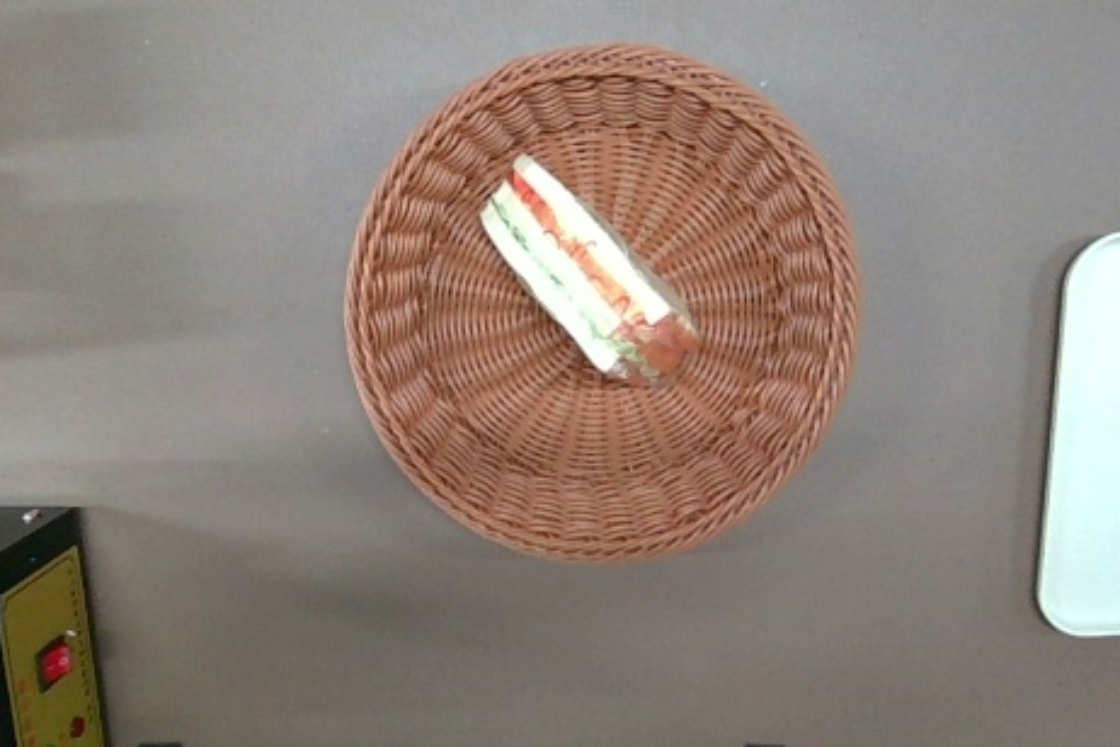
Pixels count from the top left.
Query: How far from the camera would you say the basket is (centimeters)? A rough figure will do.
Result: The basket sits about 59 centimetres away.
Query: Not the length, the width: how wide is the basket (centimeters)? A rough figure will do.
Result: That'd be about 29 centimetres.
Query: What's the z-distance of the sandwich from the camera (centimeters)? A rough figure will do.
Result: Approximately 49 centimetres.
